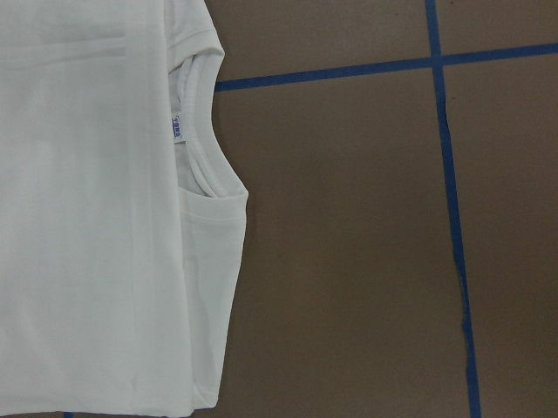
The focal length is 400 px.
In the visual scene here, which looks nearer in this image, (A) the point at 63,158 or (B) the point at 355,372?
(B) the point at 355,372

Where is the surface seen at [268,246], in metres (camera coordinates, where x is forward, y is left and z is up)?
(0.394, 0.012, -0.037)

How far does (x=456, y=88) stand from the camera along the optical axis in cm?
39.2

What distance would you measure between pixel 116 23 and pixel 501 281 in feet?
1.503

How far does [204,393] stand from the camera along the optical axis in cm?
38.5

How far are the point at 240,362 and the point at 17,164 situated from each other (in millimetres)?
300

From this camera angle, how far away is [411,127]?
0.392 m

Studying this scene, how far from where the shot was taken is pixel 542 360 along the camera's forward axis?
1.223ft

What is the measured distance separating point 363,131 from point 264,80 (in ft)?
0.363

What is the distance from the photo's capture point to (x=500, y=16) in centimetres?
39.3

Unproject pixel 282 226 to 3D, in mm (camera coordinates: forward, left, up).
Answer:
(394, -3, -19)

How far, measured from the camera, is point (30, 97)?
41.2 centimetres

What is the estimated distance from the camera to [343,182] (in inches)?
15.48

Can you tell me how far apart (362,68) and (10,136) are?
36.3 centimetres

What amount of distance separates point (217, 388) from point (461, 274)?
0.256 m

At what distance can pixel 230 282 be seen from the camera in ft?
1.278

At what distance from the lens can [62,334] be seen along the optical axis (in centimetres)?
39.5

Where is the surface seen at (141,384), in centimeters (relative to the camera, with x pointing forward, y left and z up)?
(38.8, 13.3, -17.1)

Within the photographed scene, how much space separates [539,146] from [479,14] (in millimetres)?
142
